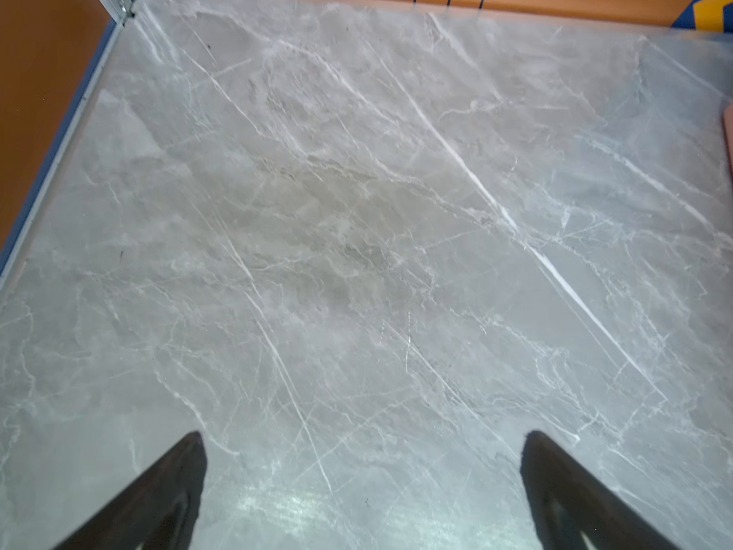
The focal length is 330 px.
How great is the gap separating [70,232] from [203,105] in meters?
0.152

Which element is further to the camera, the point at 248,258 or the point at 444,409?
the point at 248,258

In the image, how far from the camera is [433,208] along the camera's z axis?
270 mm

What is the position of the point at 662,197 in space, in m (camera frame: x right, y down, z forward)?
(0.247, -0.061, 0.271)

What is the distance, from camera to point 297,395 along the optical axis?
0.234 meters

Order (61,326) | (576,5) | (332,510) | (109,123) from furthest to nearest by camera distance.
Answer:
(576,5) > (109,123) > (61,326) > (332,510)

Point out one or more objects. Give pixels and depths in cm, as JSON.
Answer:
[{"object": "bare grey table", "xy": [365, 232], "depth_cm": 26.5}]

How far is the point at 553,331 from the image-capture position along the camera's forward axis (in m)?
0.243

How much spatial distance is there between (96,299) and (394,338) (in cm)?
23.2

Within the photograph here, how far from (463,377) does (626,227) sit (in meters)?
0.179

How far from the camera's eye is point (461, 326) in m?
0.245

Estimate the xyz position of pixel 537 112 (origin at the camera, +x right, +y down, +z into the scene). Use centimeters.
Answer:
(15.7, -13.9, 29.4)

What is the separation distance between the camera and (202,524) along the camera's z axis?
8.46 inches

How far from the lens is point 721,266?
255mm

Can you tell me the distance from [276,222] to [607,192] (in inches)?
10.95

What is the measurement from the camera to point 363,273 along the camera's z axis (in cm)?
25.6

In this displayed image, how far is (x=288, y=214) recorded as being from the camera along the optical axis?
0.270 metres
